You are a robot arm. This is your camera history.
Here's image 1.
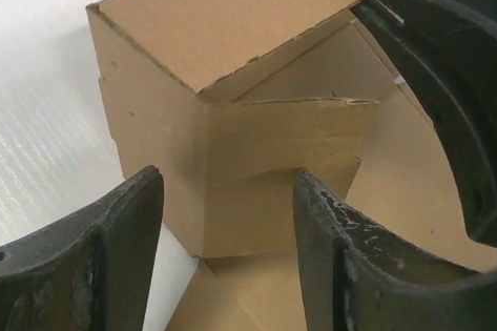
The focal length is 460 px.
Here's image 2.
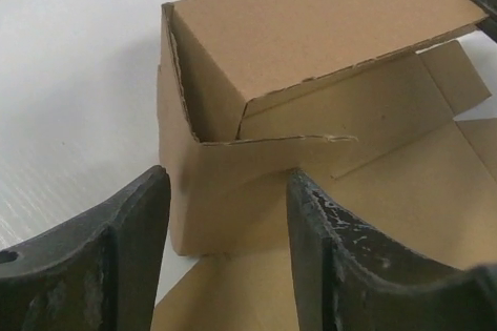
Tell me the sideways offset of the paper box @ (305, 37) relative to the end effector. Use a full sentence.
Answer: The arm's lateral step to align the jaws with the paper box @ (305, 37) is 2.6 cm to the right.
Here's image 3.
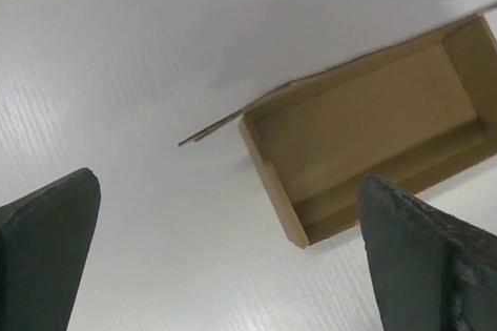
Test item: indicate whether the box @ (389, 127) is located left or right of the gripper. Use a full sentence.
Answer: Aligning the TCP with the box @ (389, 127) requires a shift to the right.
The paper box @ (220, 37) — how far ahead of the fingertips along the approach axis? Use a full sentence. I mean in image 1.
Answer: Counting only the direction the gripper points, the paper box @ (220, 37) is ahead of the jaw tips by 2.6 cm.
